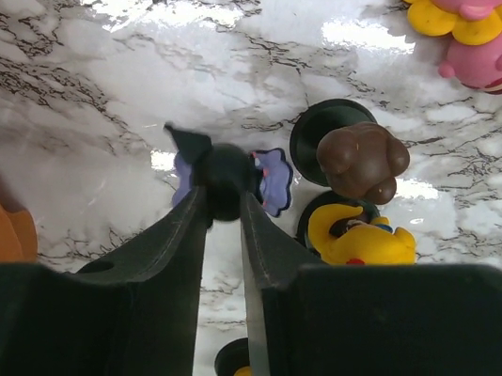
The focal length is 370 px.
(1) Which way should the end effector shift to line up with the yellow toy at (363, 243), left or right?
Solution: Right
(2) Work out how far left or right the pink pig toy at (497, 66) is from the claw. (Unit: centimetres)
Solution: Right: 11.2 cm
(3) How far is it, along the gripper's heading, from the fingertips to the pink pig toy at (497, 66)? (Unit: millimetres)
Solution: About 40 mm
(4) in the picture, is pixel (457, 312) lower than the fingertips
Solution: Yes
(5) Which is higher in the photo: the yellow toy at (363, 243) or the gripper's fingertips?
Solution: The gripper's fingertips
